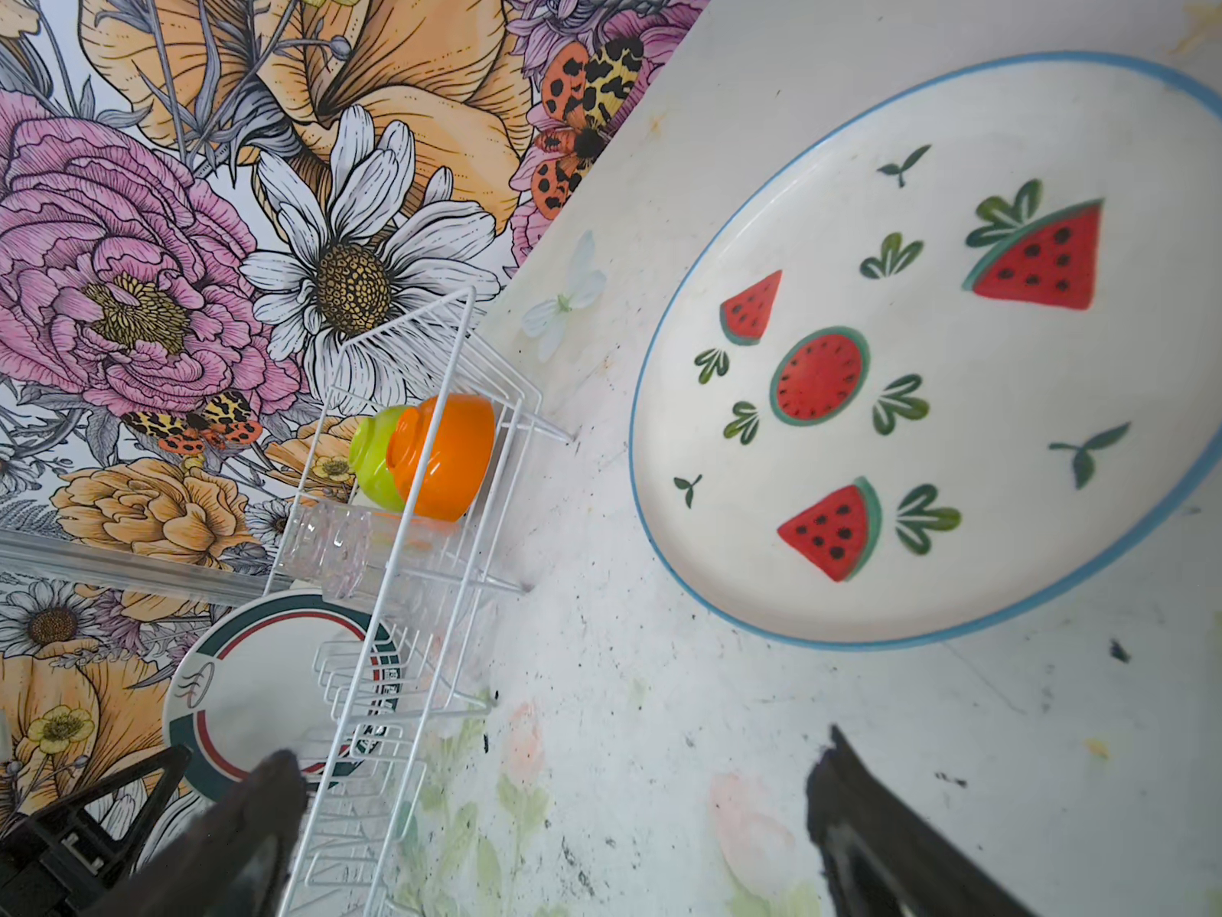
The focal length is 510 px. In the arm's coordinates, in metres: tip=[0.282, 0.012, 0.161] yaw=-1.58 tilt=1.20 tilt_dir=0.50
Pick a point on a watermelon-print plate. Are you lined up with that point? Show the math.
Watermelon-print plate: at (964, 347)
Spot straight below the gripper: (886, 774)
Offset right in the image ≈ 0.070 m
Offset up in the image ≈ 0.118 m
Image right, in the arm's axes = (cos(yaw), sin(yaw)) = (cos(-1.58), sin(-1.58)) = (-0.009, -1.000)
Image up, in the arm's axes = (-sin(yaw), cos(yaw)) = (1.000, -0.009)
Move = offset right × image right + offset up × image up = 0.070 × (-0.009, -1.000) + 0.118 × (1.000, -0.009) = (0.117, -0.071) m
New position = tip + move = (0.282, 0.012) + (0.117, -0.071) = (0.399, -0.059) m
Length of the move = √(0.117² + (-0.071)²) = 0.137 m
Lined up (within 0.02 m)? 0.137 ≥ 0.02, so no
